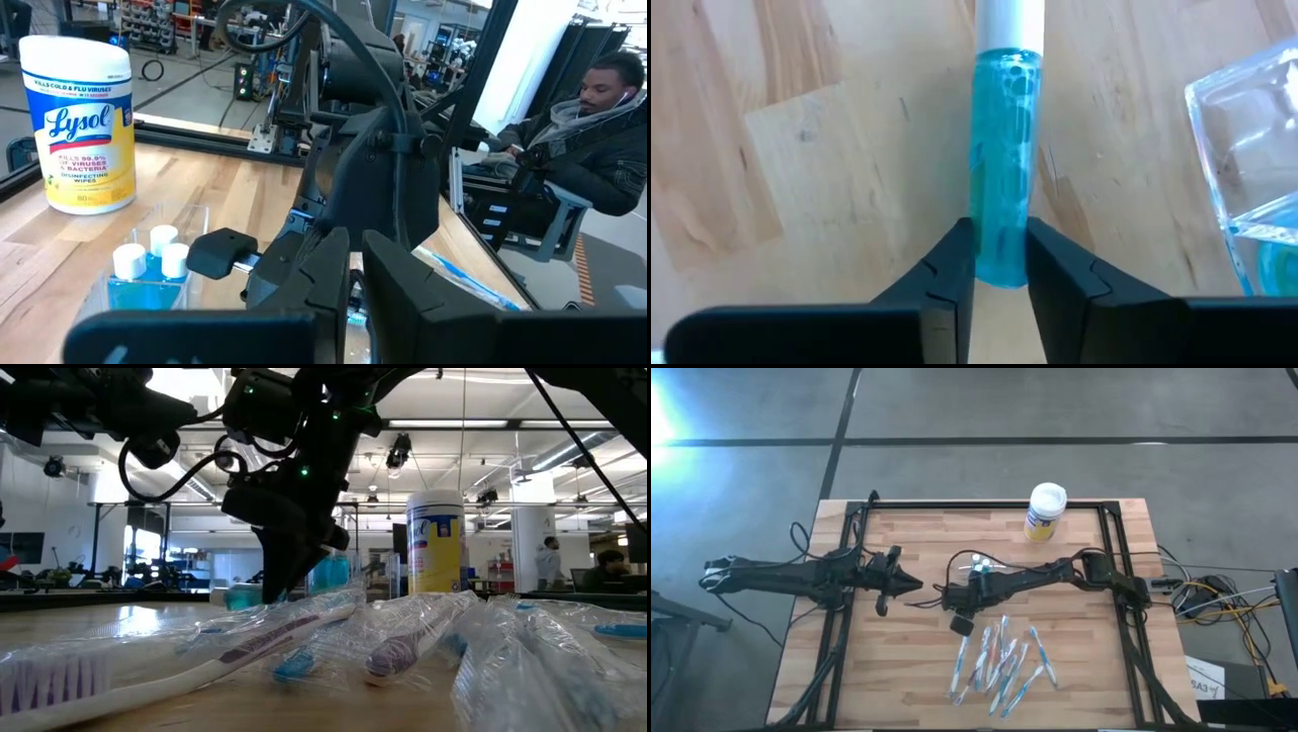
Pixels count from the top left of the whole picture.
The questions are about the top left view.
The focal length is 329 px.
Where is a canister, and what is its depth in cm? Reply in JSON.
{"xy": [78, 121], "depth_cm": 38.1}
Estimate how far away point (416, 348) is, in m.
0.061
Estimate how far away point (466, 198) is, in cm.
79.0
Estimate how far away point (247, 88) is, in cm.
397.4
